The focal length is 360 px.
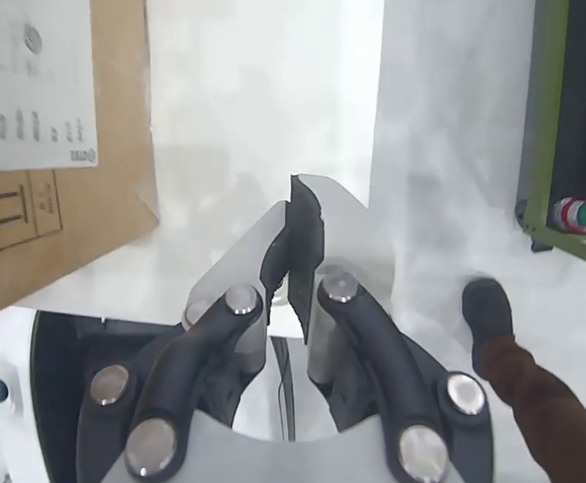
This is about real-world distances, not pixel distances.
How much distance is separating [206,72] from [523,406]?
2.621 feet

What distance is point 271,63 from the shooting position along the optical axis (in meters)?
0.238

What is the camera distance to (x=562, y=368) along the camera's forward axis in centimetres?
92.2

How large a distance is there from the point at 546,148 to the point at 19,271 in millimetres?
822

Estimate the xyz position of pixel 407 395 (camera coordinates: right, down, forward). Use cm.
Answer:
(2.1, 2.8, 6.9)

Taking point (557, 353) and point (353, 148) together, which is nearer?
point (353, 148)

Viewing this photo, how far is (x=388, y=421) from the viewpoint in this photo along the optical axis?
66mm

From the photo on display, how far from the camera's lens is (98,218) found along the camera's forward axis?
211 mm

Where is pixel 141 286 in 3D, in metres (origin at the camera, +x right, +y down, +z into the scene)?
(-0.125, 0.037, 0.296)

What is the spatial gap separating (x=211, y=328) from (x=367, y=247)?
0.157ft

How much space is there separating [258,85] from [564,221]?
72.5cm

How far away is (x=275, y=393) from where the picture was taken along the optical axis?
2.360 feet

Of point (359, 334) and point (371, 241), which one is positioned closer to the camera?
point (359, 334)

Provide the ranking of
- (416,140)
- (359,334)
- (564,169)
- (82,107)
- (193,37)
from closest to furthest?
(359,334), (82,107), (193,37), (564,169), (416,140)

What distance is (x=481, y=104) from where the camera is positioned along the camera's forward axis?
2.564 ft

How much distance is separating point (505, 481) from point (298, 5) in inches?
52.51

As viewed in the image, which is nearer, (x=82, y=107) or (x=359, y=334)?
(x=359, y=334)

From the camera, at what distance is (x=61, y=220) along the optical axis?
183mm

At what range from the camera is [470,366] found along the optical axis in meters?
0.944

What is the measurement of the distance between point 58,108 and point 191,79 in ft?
0.325

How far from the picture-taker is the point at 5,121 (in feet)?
0.474

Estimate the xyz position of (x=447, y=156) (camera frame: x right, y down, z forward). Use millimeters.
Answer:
(354, -196, 817)

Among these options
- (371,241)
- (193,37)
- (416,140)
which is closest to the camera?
(371,241)
